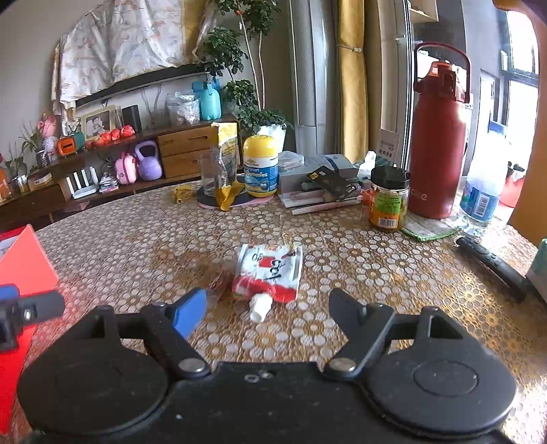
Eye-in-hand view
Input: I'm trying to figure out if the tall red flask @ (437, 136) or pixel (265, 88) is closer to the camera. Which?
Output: That's the tall red flask @ (437, 136).
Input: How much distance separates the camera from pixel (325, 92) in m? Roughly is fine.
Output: 1.29m.
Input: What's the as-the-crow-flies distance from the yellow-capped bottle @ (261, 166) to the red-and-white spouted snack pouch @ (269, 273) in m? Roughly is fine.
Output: Around 0.22m.
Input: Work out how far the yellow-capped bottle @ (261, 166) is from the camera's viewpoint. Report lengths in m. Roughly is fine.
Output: 0.41m, roughly.
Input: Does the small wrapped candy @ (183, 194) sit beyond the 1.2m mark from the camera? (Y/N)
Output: N
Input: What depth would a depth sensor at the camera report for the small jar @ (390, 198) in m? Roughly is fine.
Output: Roughly 0.31m.
